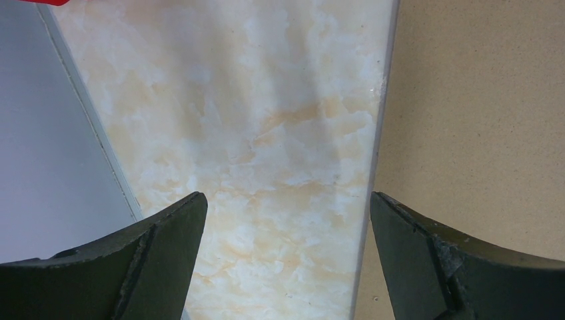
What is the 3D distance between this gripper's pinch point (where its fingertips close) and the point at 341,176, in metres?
0.054

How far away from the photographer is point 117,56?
19.1 centimetres

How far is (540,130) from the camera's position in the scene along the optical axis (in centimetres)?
15.6

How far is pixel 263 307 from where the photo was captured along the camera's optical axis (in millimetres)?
245

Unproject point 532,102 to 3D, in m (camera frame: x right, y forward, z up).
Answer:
(0.131, 0.152, 0.031)

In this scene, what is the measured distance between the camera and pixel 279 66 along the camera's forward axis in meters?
0.172

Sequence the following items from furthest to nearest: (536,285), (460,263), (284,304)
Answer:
(284,304) → (460,263) → (536,285)

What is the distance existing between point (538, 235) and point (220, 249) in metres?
0.218

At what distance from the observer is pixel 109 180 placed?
230 mm

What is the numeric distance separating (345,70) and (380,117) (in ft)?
0.113

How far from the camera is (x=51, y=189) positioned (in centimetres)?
21.5

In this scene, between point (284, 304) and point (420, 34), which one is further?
point (284, 304)

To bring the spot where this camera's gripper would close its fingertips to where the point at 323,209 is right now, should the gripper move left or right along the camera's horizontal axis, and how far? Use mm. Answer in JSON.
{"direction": "right", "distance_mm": 25}

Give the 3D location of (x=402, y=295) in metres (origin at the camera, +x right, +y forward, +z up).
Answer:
(0.043, 0.108, -0.051)

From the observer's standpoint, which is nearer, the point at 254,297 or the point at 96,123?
the point at 96,123

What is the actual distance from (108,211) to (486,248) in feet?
0.857

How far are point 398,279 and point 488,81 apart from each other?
0.384 feet

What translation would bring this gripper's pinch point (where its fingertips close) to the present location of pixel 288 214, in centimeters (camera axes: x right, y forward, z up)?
(0.1, 5.8, -2.0)

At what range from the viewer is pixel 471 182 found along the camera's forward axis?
6.81 inches

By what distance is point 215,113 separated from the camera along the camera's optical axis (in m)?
0.191

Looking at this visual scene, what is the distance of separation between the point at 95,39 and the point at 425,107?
0.214 m

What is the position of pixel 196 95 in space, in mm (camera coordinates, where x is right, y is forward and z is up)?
(-60, 189, 42)

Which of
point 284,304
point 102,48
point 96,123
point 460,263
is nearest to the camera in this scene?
point 460,263

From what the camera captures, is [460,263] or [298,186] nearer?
[460,263]

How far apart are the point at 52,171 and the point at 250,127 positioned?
15.9 cm

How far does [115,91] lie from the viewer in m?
0.201

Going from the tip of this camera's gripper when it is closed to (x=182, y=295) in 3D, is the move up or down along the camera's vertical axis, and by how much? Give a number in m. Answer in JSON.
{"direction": "down", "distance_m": 0.035}
